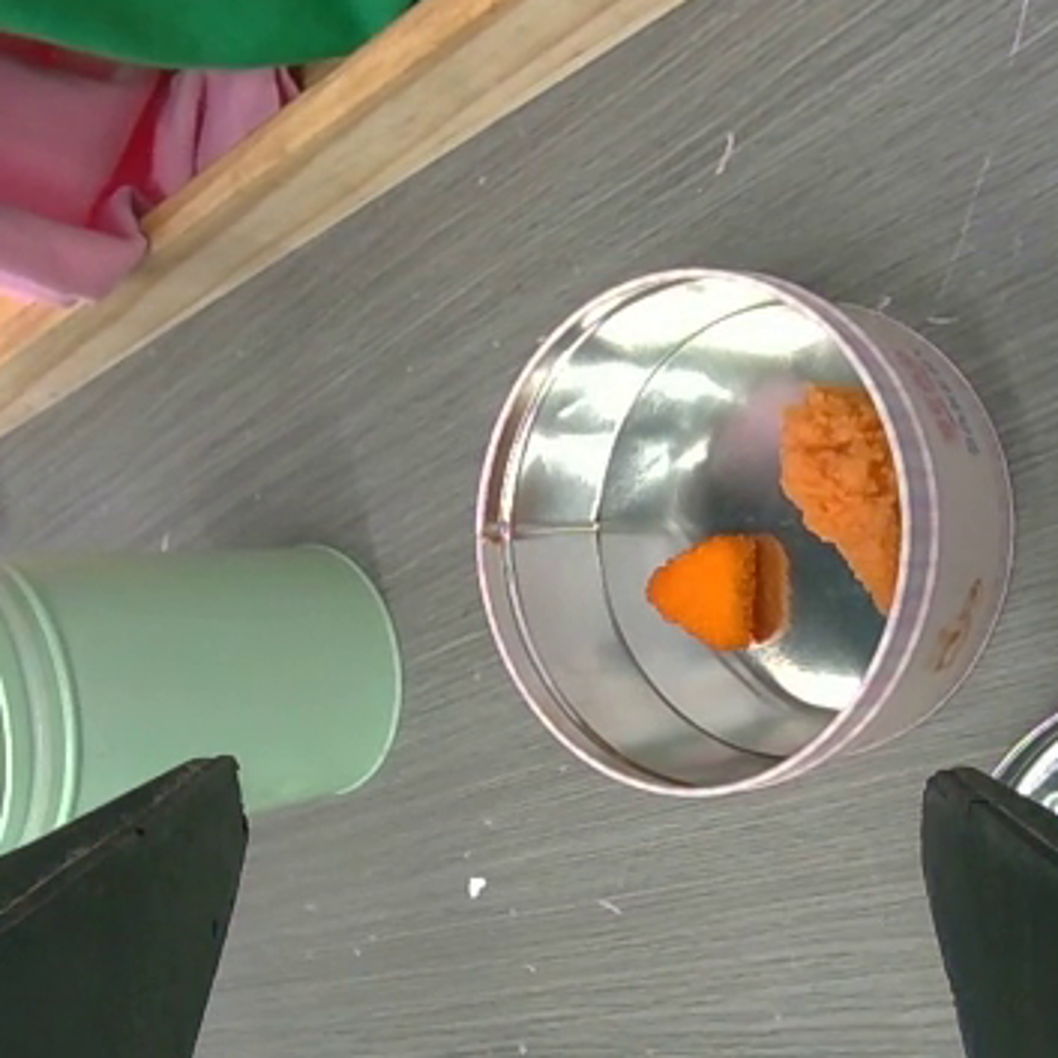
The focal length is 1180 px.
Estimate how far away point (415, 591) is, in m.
0.46
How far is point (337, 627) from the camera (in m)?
0.45
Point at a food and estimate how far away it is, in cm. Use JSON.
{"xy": [720, 588], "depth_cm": 34.3}
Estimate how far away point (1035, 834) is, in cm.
11.5
